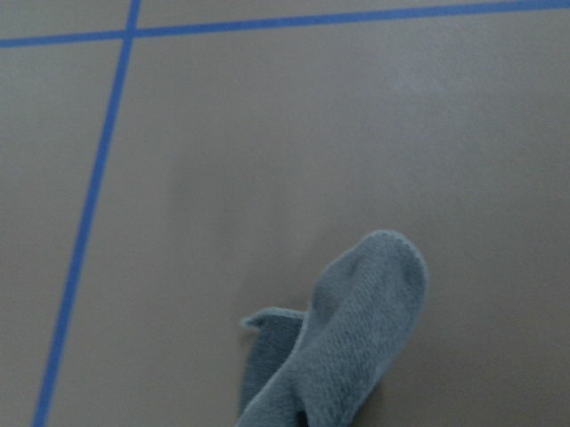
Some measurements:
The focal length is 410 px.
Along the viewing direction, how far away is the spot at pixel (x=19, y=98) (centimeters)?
36.2 cm
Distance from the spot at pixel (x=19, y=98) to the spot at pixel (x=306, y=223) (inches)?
11.1 in
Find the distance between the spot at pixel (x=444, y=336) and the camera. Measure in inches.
10.0 in
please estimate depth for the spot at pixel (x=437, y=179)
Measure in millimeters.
285 mm
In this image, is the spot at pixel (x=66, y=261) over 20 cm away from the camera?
Yes
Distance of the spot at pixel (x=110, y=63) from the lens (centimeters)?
35.9 cm
